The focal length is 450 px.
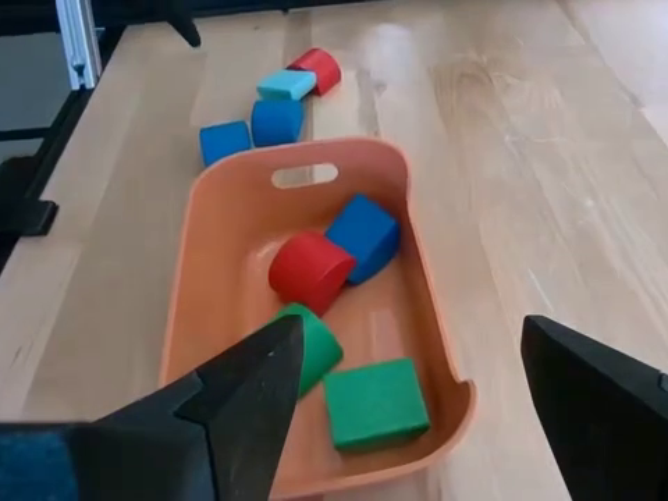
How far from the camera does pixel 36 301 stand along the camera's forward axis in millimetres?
257

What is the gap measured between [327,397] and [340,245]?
7.8 centimetres

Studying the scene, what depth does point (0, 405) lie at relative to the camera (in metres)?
0.221

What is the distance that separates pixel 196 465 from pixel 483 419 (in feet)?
0.531

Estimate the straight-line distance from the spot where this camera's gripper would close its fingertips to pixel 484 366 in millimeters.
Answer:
114

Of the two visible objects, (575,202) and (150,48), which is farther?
(150,48)

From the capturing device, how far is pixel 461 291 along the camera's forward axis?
231 millimetres

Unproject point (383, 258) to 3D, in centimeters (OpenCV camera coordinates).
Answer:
(2.6, 0.4, 23.3)

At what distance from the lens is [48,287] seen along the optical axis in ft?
0.863

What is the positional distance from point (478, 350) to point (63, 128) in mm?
338

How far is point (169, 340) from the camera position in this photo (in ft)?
0.534

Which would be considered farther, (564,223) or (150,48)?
(150,48)

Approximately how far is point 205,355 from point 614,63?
370mm

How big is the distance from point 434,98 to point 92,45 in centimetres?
28.9

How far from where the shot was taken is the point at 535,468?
17.5 cm

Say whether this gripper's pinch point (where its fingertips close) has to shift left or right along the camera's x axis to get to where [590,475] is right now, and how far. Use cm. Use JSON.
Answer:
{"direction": "right", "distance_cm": 2.5}

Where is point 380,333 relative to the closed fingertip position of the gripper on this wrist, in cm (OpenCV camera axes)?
(0.3, 2.1, 11.1)

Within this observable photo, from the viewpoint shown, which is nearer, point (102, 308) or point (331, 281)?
point (331, 281)

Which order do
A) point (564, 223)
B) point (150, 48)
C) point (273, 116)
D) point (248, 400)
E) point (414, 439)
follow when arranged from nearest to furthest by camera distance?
point (248, 400)
point (414, 439)
point (564, 223)
point (273, 116)
point (150, 48)

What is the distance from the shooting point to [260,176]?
8.95 inches

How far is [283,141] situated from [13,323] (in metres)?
0.182

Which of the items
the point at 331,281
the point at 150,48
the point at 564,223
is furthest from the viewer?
the point at 150,48

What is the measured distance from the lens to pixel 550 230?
0.814 ft

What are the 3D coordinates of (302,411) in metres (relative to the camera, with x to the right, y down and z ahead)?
(-0.013, 0.071, 0.201)

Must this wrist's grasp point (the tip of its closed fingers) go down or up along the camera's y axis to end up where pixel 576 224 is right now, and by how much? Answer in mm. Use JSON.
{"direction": "up", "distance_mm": 34}

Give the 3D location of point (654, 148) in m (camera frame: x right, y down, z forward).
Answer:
(0.211, -0.067, 0.279)

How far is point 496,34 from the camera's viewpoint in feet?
1.264
